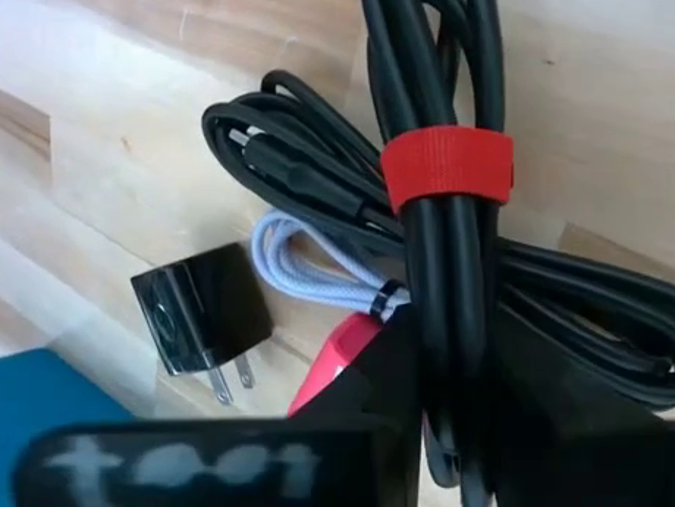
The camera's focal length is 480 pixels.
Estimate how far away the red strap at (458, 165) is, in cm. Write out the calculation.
Actual span ≈ 2.5 cm
Opposite edges: (383, 173), (512, 160)
Span in the image = √((512 - 383)² + (173 - 160)²) = 130 px
Distance from the camera = focal length × actual span / span in the image = 480 × 2.5 / 130 = 9.2 cm
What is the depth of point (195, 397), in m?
0.222
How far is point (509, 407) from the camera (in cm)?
7.7
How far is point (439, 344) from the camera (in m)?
0.088
